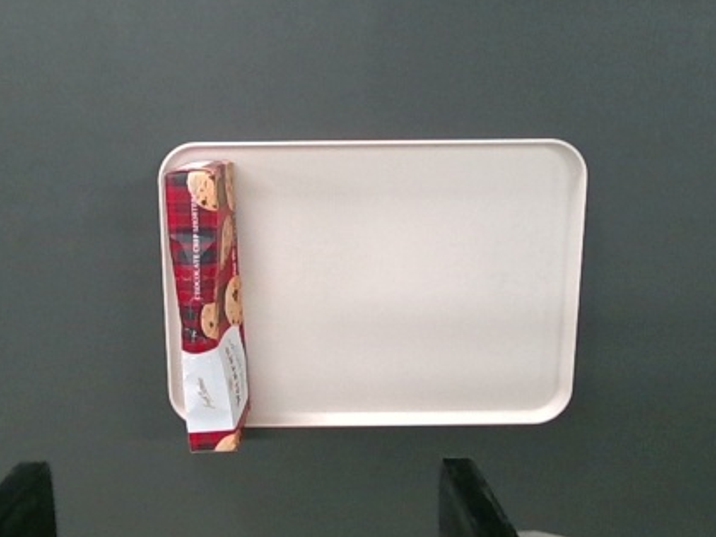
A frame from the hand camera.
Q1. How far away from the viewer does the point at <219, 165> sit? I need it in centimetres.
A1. 54.9cm

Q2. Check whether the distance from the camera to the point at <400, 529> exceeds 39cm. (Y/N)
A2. Y

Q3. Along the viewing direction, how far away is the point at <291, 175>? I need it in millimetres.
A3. 589mm

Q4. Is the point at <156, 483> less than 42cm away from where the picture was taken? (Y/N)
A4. N

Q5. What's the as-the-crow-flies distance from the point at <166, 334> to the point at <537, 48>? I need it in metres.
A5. 0.421m

